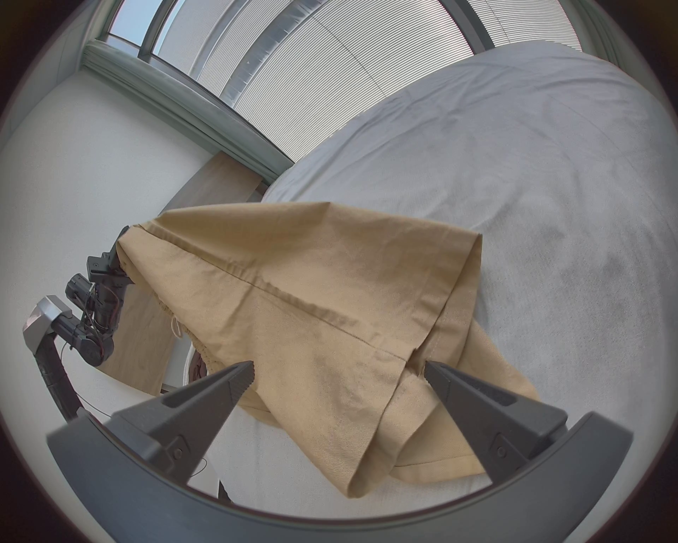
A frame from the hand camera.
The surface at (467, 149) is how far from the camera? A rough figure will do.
19 centimeters

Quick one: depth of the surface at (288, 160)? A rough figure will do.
114 centimeters

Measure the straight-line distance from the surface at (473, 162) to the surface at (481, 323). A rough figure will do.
19 centimeters

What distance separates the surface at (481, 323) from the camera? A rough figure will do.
11 centimeters

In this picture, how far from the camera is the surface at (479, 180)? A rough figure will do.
16 centimeters

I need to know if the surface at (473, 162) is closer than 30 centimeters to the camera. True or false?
true

